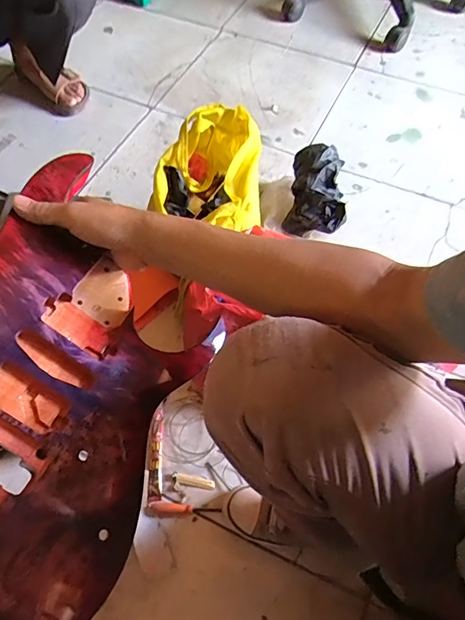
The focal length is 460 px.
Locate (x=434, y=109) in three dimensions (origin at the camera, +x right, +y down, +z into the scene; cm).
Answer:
(47.6, -47.1, 116.4)

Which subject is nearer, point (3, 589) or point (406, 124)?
point (3, 589)

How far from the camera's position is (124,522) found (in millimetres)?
393

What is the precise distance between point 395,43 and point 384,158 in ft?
1.299

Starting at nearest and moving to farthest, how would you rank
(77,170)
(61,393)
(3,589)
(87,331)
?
(3,589) < (61,393) < (87,331) < (77,170)

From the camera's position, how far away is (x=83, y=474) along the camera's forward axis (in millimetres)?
388

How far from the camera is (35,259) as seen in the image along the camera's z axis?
44.6 cm

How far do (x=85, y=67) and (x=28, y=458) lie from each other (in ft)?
3.694

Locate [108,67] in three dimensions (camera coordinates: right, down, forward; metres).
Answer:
(-0.322, -0.620, 1.223)

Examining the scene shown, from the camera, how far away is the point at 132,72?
48.34 inches

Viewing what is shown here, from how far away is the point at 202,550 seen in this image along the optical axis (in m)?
0.639

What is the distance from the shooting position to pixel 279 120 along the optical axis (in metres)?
1.148

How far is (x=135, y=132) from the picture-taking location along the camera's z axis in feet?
3.666

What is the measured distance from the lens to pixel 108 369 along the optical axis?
437mm

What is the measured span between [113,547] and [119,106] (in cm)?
106.7

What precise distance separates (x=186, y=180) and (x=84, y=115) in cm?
56.1

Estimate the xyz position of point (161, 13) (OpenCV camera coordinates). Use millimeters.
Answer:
(-210, -851, 1398)

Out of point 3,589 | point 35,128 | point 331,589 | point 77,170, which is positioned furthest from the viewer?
point 35,128

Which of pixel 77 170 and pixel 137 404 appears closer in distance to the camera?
pixel 137 404

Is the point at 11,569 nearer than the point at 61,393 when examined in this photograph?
Yes

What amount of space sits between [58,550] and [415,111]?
1.190 metres

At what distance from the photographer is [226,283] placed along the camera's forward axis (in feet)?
1.451

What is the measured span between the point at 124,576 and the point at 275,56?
125.7cm
